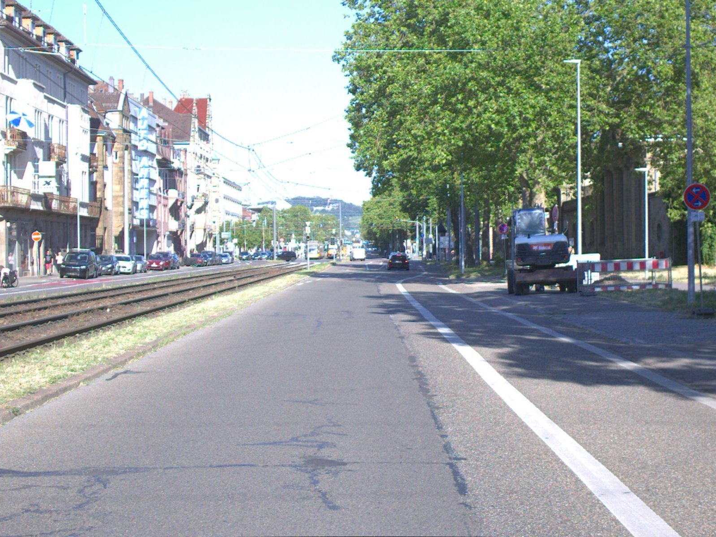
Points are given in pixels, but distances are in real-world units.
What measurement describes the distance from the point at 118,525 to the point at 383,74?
6120 centimetres

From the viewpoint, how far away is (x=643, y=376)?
19.2 meters

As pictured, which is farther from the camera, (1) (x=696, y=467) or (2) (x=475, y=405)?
(2) (x=475, y=405)

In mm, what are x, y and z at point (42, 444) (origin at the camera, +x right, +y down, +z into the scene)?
(-2416, 1339, 11754)

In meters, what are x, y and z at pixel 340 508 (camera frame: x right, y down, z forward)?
(-0.10, 1.40, 9.01)

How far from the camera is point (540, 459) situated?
11.3m

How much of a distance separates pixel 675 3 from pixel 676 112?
488 centimetres

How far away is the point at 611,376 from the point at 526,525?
11002 mm

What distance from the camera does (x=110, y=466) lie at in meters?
10.8

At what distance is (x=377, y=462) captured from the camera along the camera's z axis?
11.0 metres

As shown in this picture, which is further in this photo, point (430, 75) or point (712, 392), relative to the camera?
point (430, 75)

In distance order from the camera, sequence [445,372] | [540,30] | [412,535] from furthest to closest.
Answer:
[540,30] > [445,372] > [412,535]

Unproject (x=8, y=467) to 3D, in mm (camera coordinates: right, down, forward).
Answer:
(-2416, 1365, 10601)

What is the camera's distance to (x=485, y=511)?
29.0ft

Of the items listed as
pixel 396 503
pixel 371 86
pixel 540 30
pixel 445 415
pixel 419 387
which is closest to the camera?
pixel 396 503

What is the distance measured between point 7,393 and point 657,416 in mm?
6292

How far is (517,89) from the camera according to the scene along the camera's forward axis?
6068 centimetres

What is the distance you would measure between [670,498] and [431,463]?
199cm

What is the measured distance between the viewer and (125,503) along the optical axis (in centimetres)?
910

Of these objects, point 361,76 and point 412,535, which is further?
point 361,76

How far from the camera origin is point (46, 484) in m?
9.83

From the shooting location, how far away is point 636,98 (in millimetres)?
64090

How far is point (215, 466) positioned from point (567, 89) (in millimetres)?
51503
